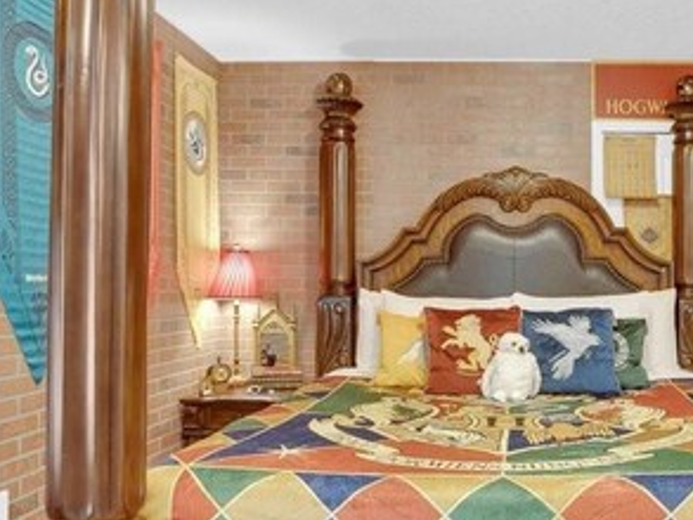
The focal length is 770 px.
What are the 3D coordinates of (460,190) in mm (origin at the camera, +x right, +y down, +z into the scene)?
(622, -376, 4117)

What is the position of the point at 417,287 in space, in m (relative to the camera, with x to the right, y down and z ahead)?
(0.39, 0.15, 4.10)

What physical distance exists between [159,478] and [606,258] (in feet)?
9.12

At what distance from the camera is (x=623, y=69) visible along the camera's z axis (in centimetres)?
417

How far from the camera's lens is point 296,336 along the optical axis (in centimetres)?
447

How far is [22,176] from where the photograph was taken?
299cm

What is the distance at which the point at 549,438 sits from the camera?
2.16 meters

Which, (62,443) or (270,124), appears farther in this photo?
(270,124)

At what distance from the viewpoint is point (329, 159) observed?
4153mm

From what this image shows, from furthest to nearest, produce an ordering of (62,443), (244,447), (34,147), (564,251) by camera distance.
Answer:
(564,251) > (34,147) > (244,447) > (62,443)

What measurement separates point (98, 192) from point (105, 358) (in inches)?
12.5

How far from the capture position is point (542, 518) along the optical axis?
164cm

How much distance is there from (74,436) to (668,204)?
346 centimetres

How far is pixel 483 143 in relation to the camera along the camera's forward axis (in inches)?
170

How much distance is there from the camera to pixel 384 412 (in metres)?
2.67

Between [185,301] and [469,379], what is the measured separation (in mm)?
1689

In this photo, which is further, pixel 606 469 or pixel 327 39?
pixel 327 39

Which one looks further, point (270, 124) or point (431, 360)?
point (270, 124)

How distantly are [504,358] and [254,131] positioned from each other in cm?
225

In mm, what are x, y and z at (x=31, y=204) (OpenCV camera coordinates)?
(-1081, -192, 3029)

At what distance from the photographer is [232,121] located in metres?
4.64

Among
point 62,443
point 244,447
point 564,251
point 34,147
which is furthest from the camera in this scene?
point 564,251

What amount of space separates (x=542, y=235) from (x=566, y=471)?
2384 millimetres
